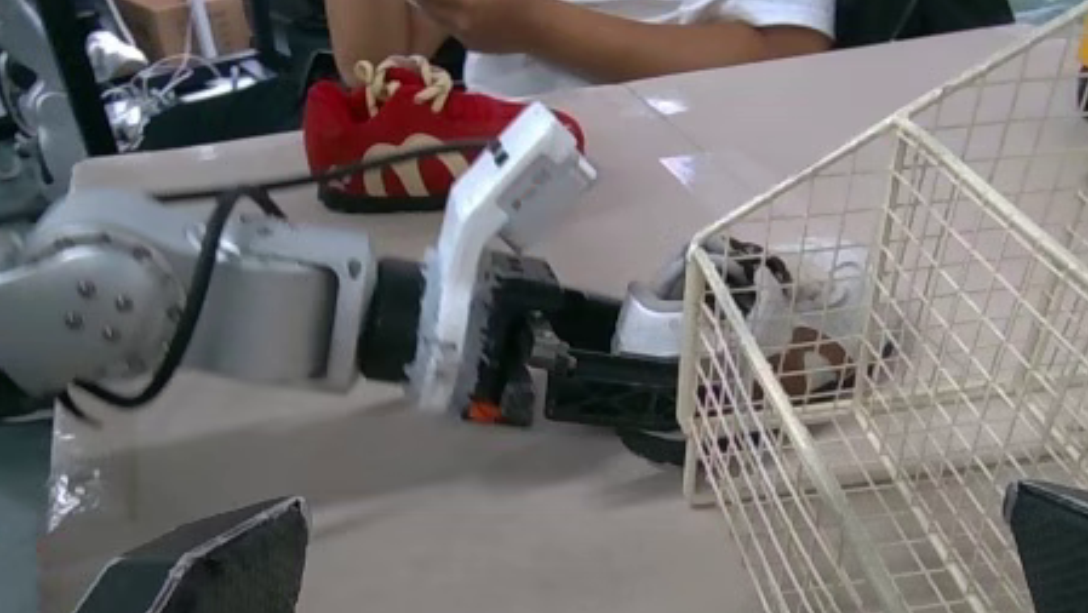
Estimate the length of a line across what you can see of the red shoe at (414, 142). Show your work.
Real size ≈ 8.8 cm
Endpoints: (414, 59), (414, 209)
Apparent size = 209 - 59 = 150 px
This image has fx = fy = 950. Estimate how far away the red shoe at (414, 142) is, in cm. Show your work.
Depth = focal length × real size / apparent size = 950 × 8.8 / 150 = 55.7 cm
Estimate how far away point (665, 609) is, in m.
0.313
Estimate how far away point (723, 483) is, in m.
0.352
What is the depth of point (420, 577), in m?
0.325
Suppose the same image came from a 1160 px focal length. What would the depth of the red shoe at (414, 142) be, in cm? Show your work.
Depth = focal length × real size / apparent size = 1160 × 8.8 / 150 = 68.1 cm
